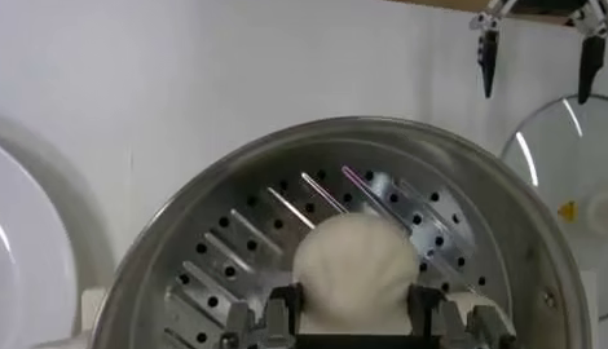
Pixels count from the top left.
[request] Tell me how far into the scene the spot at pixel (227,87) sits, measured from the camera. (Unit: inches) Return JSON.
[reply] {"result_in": 17.3}
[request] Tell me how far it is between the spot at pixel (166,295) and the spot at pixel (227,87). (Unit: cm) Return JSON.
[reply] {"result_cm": 23.1}
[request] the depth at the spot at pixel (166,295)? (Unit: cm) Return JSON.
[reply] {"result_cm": 27.9}
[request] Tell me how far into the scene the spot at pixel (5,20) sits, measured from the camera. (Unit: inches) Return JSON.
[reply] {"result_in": 15.9}
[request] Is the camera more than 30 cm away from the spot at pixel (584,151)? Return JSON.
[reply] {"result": true}
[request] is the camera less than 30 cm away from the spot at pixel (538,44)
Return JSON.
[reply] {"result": false}
